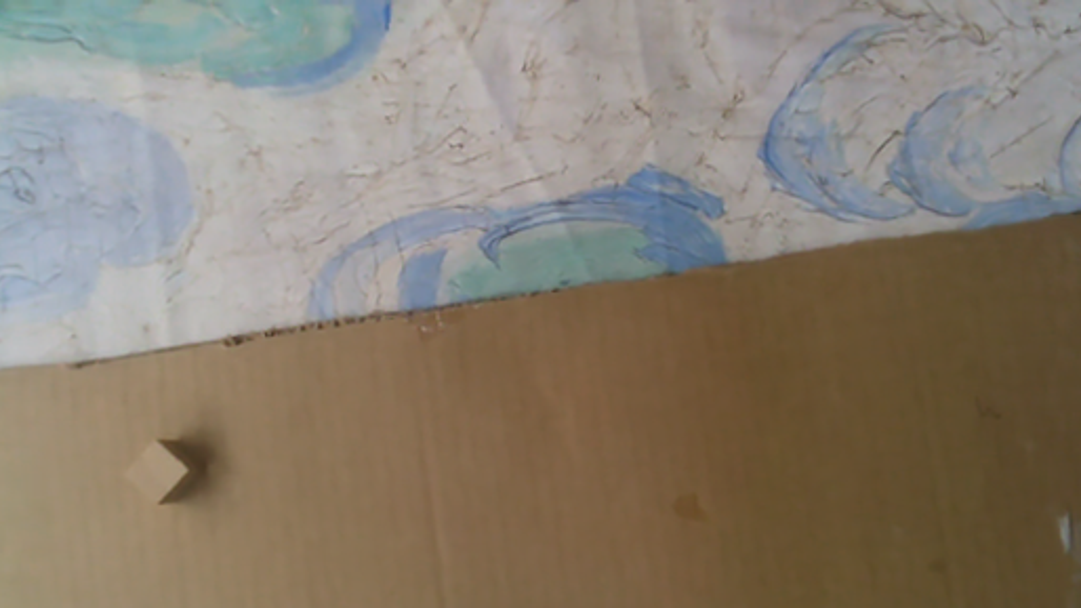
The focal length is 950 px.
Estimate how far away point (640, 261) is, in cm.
42.9
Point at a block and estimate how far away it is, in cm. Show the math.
Pixel: (162, 472)
Opposite edges: (144, 449), (185, 490)
Apparent span = √((185 - 144)² + (490 - 449)²) = 58 px
Real span ≈ 2.4 cm
Distance = focal length · real span / apparent span = 950 · 2.4 / 58 = 39.3 cm
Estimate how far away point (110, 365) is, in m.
0.424
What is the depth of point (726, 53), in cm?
43.3
